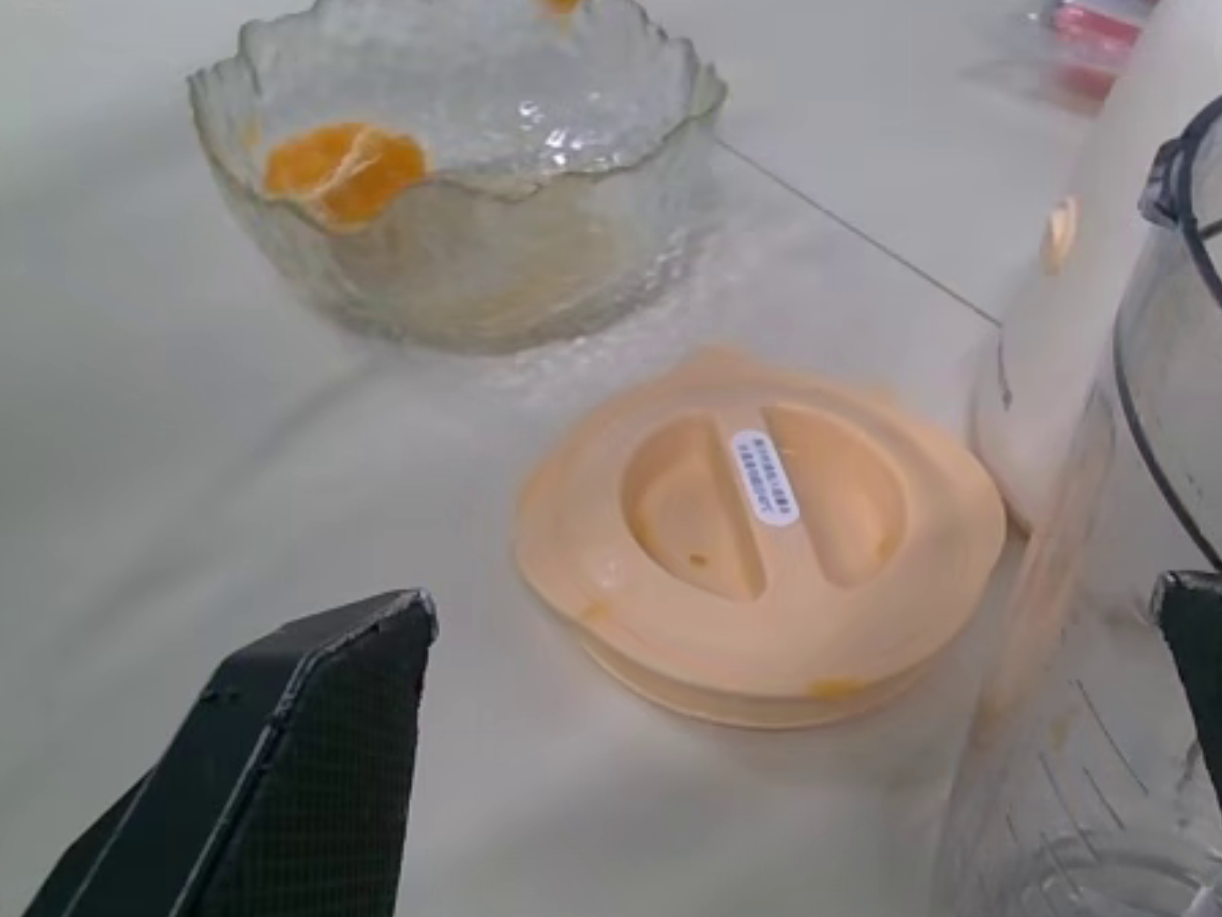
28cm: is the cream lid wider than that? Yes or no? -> no
